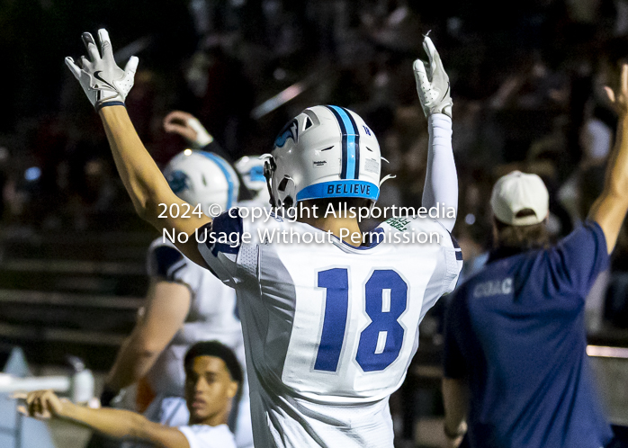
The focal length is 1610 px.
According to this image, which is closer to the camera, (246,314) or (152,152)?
(246,314)

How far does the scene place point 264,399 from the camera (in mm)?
4547

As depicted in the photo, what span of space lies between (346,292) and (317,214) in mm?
339

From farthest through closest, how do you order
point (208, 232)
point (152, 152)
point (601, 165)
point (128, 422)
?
1. point (152, 152)
2. point (601, 165)
3. point (128, 422)
4. point (208, 232)

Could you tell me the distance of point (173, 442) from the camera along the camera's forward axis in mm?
6843

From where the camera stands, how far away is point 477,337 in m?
6.27

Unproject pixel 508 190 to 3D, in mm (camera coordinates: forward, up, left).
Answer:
(6467, 136, -783)

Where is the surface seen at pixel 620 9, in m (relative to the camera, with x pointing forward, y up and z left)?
(19.63, 2.62, -3.74)

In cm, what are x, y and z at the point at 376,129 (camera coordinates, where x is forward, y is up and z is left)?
(2064, 121, -80)

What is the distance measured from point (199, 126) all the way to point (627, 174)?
3391mm

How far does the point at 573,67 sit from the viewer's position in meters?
19.2

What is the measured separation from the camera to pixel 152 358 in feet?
23.1

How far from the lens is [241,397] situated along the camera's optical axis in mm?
7828

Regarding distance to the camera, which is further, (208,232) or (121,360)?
(121,360)

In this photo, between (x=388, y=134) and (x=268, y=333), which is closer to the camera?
(x=268, y=333)

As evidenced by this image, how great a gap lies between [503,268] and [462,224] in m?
8.97

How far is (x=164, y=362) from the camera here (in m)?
7.68

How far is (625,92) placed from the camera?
5870 millimetres

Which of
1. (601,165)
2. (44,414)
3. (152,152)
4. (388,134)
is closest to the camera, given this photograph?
(44,414)

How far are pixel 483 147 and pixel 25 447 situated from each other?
26.7ft

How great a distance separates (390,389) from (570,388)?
145cm

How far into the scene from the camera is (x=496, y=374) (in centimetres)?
614

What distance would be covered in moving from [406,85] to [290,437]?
17.9 m
